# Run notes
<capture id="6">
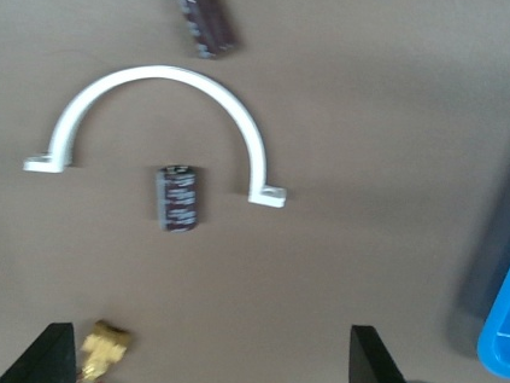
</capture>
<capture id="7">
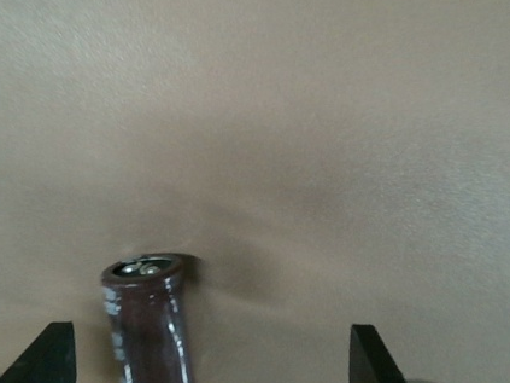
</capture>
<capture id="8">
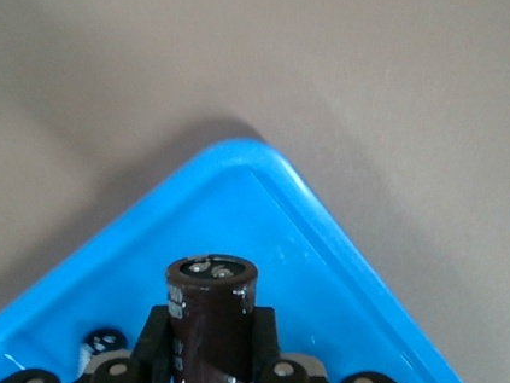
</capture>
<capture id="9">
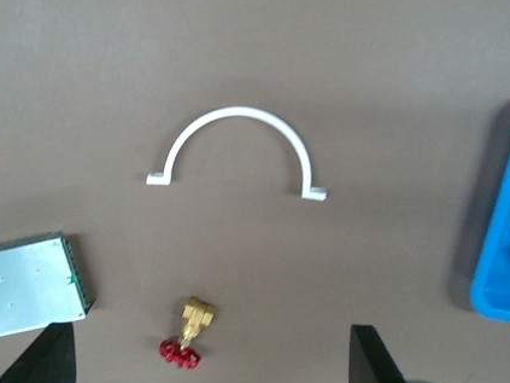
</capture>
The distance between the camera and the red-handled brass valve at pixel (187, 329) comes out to 553 millimetres.
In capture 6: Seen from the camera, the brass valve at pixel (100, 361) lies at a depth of 407 millimetres.
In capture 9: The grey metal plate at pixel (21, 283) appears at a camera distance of 515 millimetres.
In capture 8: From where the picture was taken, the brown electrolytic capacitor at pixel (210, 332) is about 140 millimetres away.
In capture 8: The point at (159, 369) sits 136 millimetres from the camera.
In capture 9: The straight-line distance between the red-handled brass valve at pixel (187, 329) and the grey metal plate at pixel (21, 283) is 195 millimetres.
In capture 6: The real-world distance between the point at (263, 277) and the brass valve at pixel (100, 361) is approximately 160 millimetres.
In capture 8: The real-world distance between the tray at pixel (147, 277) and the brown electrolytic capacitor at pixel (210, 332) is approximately 184 millimetres.
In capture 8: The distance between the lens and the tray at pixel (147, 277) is 314 millimetres.
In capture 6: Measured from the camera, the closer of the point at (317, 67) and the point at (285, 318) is the point at (317, 67).
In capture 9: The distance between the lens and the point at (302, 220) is 553 millimetres.
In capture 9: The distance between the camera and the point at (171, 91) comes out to 508 millimetres.
